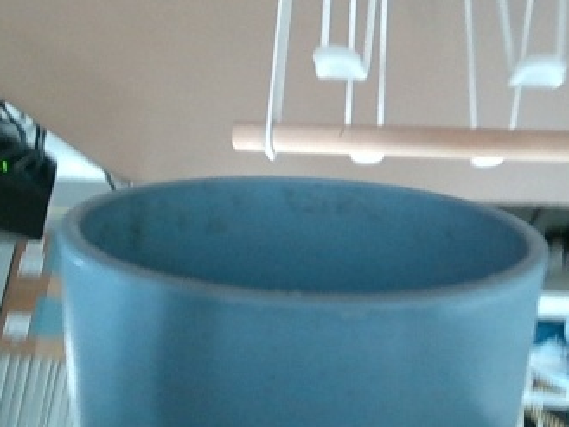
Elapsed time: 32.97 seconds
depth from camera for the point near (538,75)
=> 0.254 meters
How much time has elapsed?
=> The elapsed time is 32.97 seconds.
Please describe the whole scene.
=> A large blue, round container with an open top fills the lower part of the view. Behind it, a light wooden rod and white cords with small white pieces hang in front of a beige surface. Blurry items sit at both sides, including something black with a small green light on the left.
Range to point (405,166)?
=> 0.850 meters
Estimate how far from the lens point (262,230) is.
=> 0.149 meters
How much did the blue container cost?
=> The photo doesn't show a price, so I can't tell what it cost.
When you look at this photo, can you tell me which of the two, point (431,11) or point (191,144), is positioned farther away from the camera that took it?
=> point (191,144)
